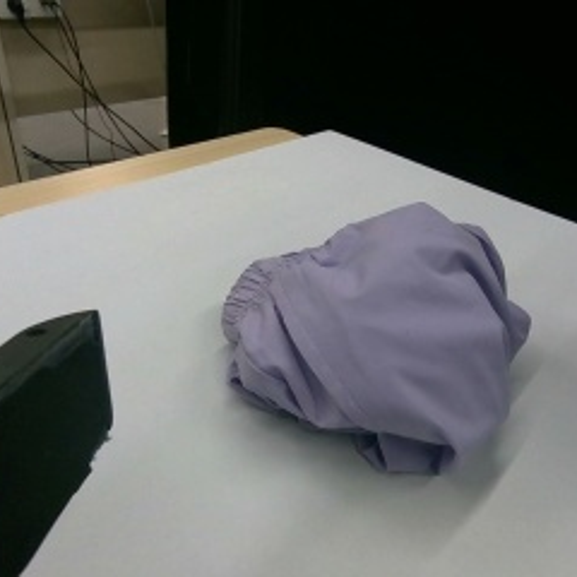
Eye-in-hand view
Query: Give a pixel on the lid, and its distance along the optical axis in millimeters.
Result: no lid visible
